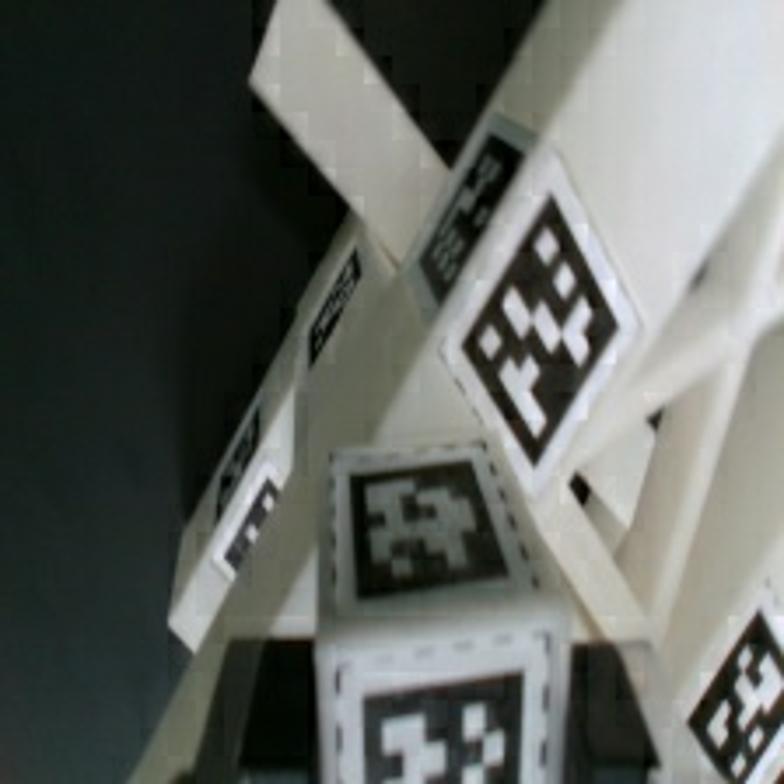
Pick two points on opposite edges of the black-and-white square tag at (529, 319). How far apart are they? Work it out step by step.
Real size ≈ 2.7 cm
Edge pixels: (468, 287), (613, 363)
Size in the image = √((613 - 468)² + (363 - 287)²) = 164 px
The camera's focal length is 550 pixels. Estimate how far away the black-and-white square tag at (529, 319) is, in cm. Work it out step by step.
Depth = focal length · real size / size in the image = 550 · 2.7 / 164 = 9.1 cm
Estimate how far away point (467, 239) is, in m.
0.096
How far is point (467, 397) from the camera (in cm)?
9.3
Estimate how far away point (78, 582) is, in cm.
19.6
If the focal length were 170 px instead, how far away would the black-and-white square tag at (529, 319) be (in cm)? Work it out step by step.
Depth = focal length · real size / size in the image = 170 · 2.7 / 164 = 2.8 cm
